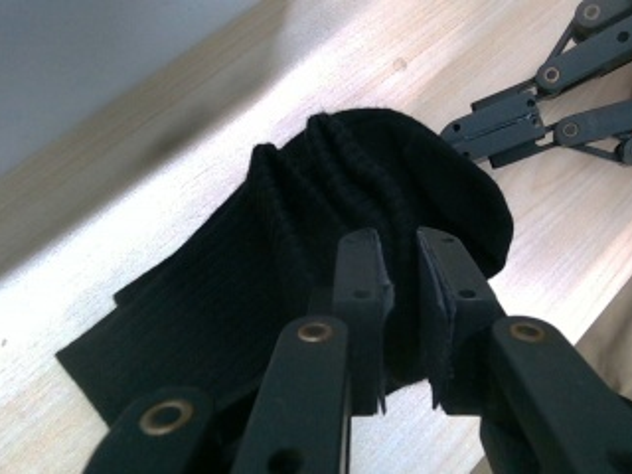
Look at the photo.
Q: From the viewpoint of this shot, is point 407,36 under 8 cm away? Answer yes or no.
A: No
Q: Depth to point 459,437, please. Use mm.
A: 179 mm from the camera.
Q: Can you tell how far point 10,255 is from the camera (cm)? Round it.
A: The camera is 15 cm from point 10,255.
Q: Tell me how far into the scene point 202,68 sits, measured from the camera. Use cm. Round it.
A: I'd estimate 16 cm.
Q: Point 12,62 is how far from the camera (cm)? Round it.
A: About 9 cm from the camera.
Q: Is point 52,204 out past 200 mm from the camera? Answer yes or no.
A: No
